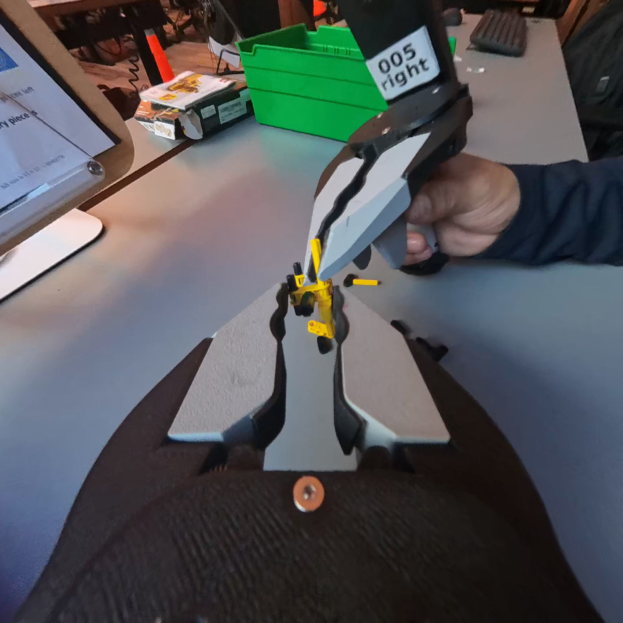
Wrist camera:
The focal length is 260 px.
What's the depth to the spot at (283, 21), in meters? Depth: 2.575 meters.
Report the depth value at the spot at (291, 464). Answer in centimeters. About 16.7 centimeters.
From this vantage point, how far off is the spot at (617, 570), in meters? Around 0.138 meters.
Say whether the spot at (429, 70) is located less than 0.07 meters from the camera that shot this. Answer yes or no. no
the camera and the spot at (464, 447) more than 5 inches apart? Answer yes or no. no
